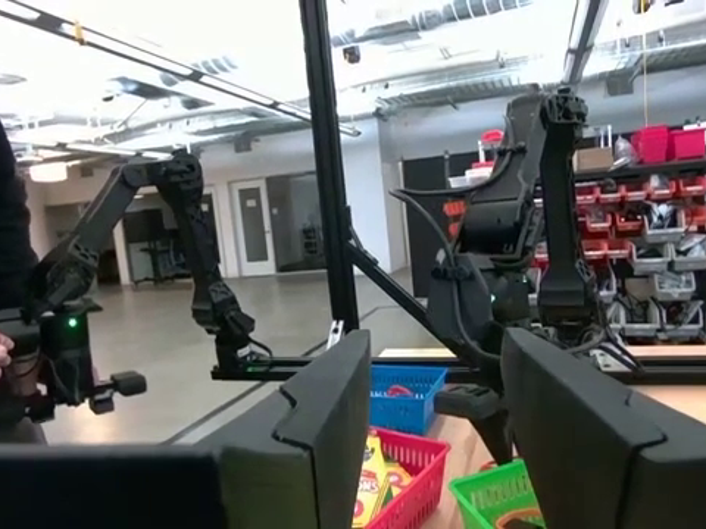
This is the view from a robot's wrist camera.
### How far away from the viewer does the spot at pixel column 266, row 175 sit, in meters?
5.24

### How far away from the viewer does the spot at pixel column 609, row 169 sit, in meters?
1.98

### How far away from the viewer does the spot at pixel column 525, row 178 sit, in meters?
0.48

### How far away from the viewer does the spot at pixel column 650, row 237 sit, in meters?
1.94

### How far away from the viewer does the spot at pixel column 391, row 25 sit, in meters?
3.59

### How far away from the viewer does the spot at pixel column 555, row 281 sit, in meters?
0.66

### What's the distance to the spot at pixel column 225, row 115 from the camera position, in meters?
5.16

